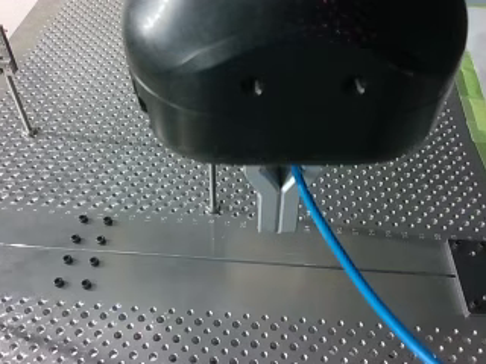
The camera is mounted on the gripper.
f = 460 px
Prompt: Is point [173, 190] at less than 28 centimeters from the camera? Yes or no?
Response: no

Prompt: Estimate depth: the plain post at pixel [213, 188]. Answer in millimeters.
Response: 569 millimeters or so.

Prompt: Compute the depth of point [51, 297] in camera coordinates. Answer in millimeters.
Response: Estimated at 499 millimeters.

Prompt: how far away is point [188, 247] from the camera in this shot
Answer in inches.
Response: Somewhere near 21.7 inches.

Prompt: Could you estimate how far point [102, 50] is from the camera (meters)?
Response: It's 0.838 meters away.

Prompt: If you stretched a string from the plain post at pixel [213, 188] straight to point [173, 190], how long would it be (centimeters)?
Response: Estimated: 7.2 centimeters.

